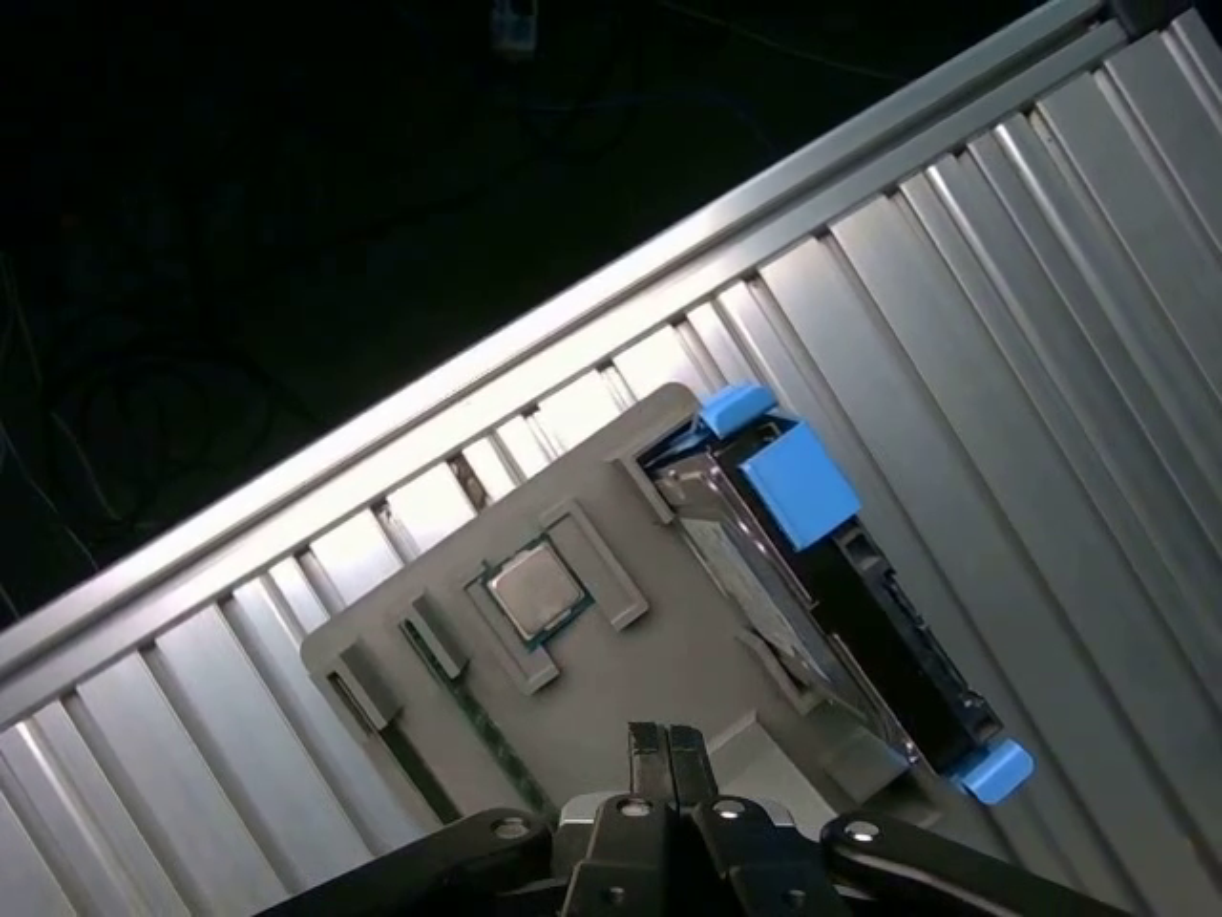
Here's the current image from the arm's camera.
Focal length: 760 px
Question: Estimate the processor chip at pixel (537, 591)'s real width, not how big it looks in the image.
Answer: 0.031 metres.

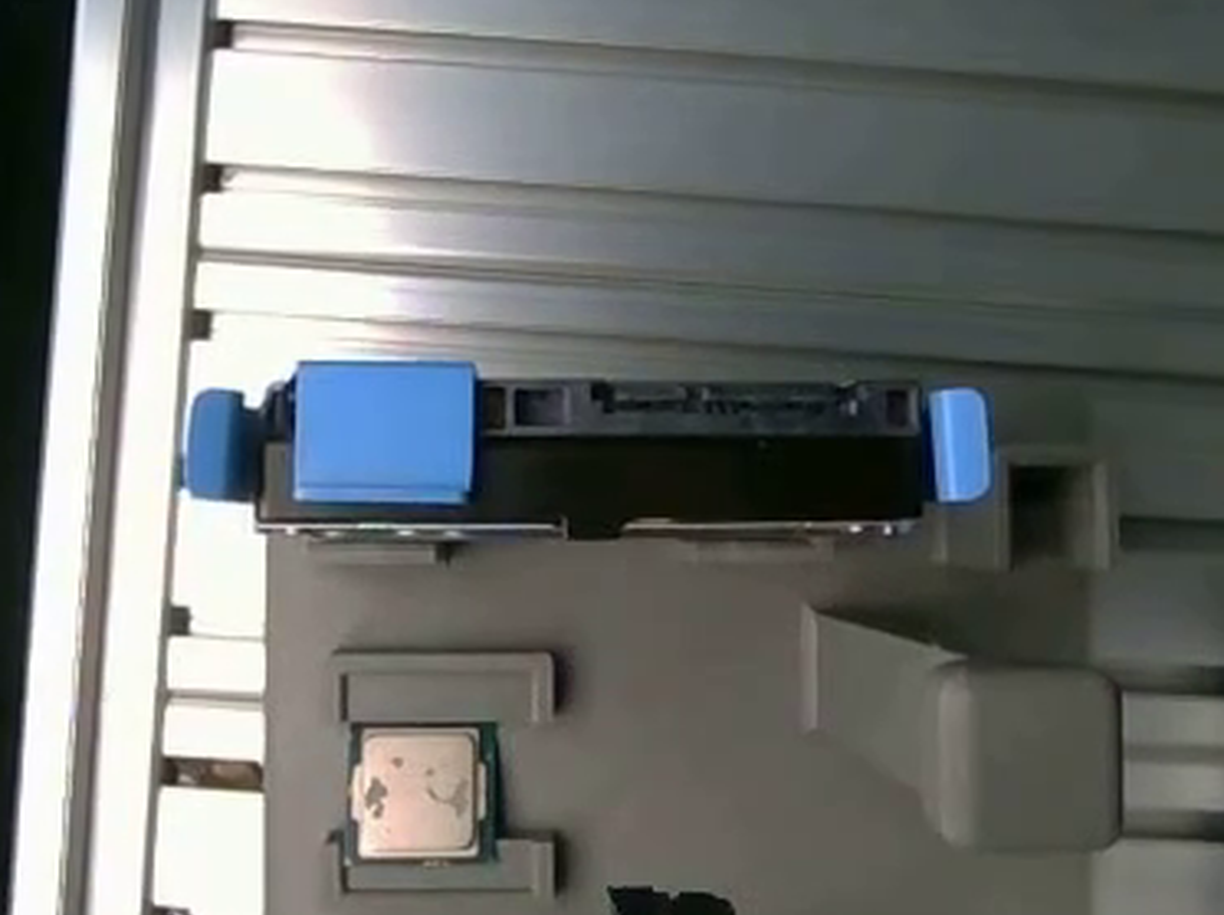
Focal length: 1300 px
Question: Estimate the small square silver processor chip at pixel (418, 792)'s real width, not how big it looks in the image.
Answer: 0.033 metres.

